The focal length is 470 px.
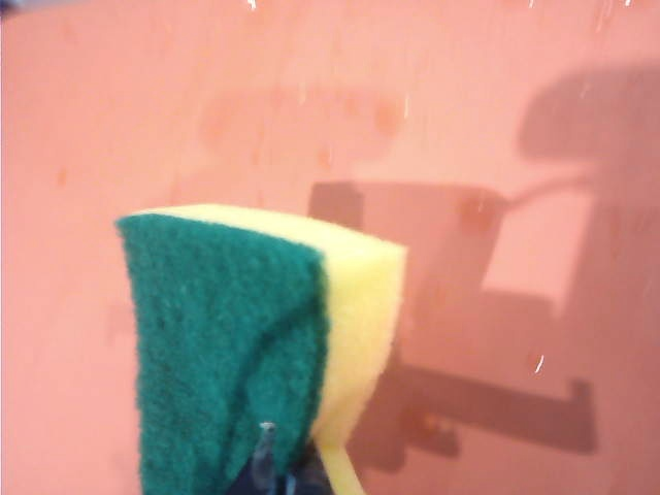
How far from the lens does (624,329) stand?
0.139 m

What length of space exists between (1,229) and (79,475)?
0.159m

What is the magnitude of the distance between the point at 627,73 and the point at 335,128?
0.338 feet

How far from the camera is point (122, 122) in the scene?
9.95 inches

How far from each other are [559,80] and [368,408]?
0.428 ft

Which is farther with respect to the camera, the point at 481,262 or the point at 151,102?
the point at 151,102

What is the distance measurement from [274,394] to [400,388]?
76 mm

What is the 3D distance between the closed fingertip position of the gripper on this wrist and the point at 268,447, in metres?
0.009

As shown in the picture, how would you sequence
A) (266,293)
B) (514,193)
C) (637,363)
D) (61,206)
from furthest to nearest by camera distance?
(61,206)
(514,193)
(637,363)
(266,293)

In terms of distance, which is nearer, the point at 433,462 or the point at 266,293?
the point at 266,293

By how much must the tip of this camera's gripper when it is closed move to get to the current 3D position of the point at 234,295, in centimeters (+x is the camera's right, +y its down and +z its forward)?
(-1.3, -2.6, 0.7)

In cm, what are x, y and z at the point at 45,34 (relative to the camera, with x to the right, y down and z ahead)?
(-18.6, -13.6, 30.1)

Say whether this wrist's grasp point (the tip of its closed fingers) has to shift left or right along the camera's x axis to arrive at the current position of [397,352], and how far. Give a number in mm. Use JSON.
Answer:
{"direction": "right", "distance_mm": 31}

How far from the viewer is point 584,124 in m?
0.153

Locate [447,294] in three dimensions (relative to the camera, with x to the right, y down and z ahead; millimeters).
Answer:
(39, 17, 163)

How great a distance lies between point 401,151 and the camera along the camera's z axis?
17.9 centimetres

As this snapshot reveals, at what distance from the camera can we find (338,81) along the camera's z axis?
0.196 meters

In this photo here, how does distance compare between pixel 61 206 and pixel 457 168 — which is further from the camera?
pixel 61 206

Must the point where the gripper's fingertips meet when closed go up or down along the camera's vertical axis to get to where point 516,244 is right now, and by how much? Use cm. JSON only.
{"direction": "up", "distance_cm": 3.8}

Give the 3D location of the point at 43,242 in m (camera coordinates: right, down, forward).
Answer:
(-0.165, -0.002, 0.267)

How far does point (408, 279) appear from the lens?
17.0 cm

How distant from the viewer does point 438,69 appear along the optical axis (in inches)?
7.00

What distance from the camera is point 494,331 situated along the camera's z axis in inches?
6.07

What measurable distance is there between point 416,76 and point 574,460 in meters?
0.141

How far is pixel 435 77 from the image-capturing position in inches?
7.00

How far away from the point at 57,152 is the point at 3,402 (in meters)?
0.144

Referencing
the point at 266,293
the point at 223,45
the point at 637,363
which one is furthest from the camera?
the point at 223,45
